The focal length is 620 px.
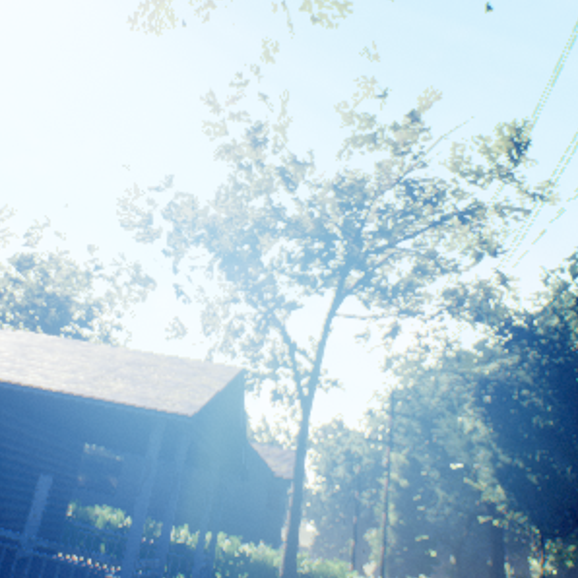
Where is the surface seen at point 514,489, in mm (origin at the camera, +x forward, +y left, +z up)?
(65365, -19908, -18083)

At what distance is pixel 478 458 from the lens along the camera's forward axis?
227 ft

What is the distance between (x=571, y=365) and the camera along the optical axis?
69.1 meters

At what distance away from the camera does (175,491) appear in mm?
13270

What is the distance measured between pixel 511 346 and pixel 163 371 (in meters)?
60.8

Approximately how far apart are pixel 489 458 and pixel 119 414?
62.0m

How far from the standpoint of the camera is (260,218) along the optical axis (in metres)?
28.9

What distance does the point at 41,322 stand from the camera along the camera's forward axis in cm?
6085

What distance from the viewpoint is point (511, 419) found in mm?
68404

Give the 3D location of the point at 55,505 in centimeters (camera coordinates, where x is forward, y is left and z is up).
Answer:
(1924, 744, -671)

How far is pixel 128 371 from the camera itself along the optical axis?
1372 cm

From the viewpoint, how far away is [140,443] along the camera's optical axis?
684 inches

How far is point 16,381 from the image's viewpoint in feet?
36.0

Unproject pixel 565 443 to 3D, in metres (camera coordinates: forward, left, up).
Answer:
(67.10, -25.06, -13.99)
